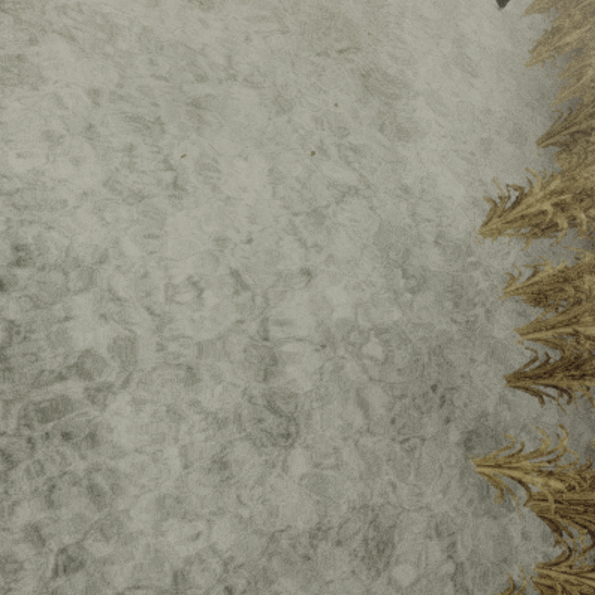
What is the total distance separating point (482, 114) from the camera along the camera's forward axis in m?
8.04

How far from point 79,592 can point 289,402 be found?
2.15 meters

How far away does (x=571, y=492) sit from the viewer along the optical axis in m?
5.58

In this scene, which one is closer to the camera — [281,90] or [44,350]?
[44,350]

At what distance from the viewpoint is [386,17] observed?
296 inches

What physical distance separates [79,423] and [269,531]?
1923 mm

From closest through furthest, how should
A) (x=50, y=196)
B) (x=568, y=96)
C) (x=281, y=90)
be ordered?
(x=50, y=196)
(x=281, y=90)
(x=568, y=96)

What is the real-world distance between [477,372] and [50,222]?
5.27 meters

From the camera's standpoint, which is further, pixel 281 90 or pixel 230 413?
pixel 281 90

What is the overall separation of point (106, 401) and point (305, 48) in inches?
204

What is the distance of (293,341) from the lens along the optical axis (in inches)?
206

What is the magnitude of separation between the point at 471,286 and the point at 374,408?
97.8 inches

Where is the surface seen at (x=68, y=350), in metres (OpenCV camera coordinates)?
(-1.89, 0.41, 4.25)

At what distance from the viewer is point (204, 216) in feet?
16.7

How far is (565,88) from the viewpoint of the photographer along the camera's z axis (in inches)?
352

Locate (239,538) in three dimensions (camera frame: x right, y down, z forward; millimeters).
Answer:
(-475, 2060, 4525)

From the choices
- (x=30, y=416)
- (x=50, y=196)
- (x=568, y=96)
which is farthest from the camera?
(x=568, y=96)

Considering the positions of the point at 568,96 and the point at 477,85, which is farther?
the point at 568,96

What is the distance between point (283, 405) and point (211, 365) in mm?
841

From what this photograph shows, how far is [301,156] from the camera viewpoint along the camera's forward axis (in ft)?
19.4

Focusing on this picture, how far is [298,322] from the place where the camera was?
5.31m

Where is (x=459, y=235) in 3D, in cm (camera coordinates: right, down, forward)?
(243, -95, 690)

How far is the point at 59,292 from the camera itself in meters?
4.32
